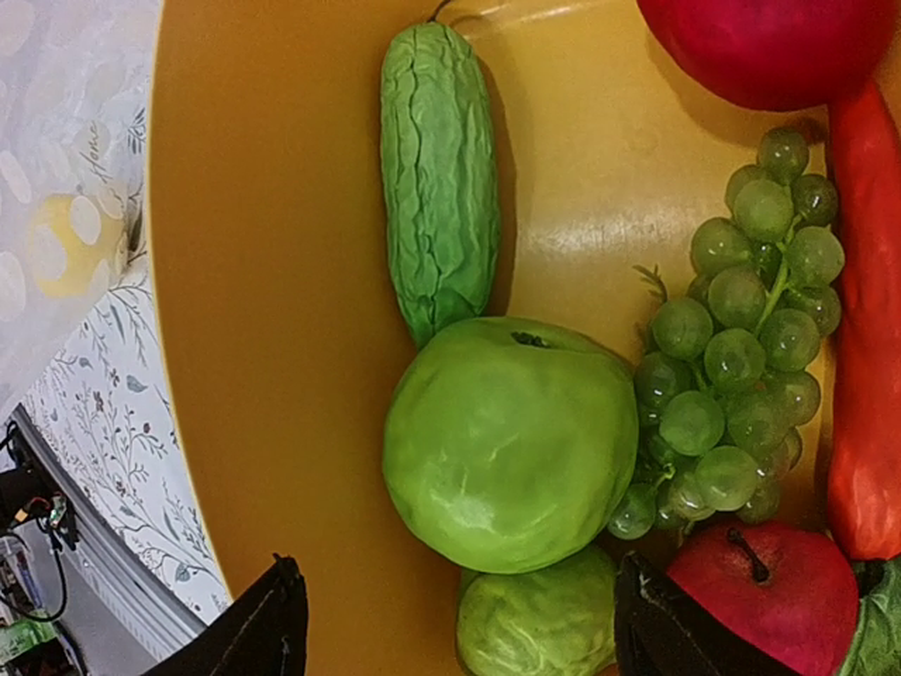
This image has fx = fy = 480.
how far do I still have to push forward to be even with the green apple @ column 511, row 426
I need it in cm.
2.9
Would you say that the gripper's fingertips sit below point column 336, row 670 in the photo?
No
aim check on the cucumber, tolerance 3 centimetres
No
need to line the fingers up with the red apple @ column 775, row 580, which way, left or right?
right
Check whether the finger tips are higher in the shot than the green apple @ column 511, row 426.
No
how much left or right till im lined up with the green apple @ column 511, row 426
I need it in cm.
1.3 to the right
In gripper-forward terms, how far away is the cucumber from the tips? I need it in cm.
9.3
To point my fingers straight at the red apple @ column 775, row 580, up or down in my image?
down
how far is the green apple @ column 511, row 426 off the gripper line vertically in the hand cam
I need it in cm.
2.0 up
